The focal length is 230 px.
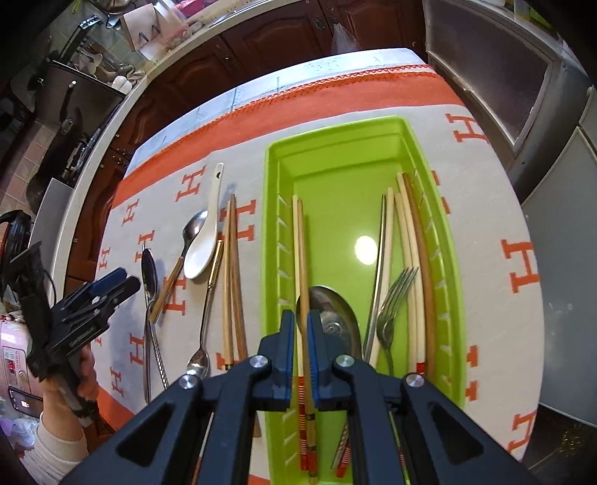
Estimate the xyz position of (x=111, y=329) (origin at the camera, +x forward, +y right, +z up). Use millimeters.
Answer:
(268, -310, -119)

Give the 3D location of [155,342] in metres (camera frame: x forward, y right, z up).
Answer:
(0.219, -0.172, -0.101)

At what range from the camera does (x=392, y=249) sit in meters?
0.161

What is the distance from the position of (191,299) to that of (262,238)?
124 mm

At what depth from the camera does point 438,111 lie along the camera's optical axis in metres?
0.180

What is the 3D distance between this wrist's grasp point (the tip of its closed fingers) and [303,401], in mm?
67

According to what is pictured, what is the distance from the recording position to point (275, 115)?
0.257m

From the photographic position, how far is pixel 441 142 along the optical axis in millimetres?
171

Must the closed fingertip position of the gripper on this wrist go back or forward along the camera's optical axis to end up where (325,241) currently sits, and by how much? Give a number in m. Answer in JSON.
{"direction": "forward", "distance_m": 0.053}

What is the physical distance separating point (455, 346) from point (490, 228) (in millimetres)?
108

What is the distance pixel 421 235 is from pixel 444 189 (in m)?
0.055

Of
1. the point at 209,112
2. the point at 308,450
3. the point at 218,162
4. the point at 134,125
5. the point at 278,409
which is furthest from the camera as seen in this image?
the point at 134,125

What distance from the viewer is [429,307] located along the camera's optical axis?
0.443 ft

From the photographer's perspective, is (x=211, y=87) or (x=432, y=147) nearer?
(x=432, y=147)

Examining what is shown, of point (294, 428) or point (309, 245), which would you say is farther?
point (309, 245)

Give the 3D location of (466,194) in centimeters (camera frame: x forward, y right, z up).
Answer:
(15.1, 14.2, 5.3)

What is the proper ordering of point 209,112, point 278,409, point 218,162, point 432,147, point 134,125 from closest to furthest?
1. point 278,409
2. point 432,147
3. point 218,162
4. point 209,112
5. point 134,125

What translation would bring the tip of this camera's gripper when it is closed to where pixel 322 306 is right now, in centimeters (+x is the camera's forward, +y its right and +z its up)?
(2.7, 1.5, 0.2)

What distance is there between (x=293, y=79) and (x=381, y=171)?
0.245 meters

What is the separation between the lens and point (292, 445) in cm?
12.2

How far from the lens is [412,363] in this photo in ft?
0.426

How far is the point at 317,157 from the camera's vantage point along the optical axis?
0.185m

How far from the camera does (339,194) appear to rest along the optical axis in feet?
0.622

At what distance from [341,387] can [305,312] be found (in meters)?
0.086

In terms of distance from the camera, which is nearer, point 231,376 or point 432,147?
point 231,376

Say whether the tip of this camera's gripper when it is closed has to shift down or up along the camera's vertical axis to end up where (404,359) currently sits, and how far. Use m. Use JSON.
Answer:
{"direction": "down", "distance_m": 0.035}

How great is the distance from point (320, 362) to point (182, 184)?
0.996 feet
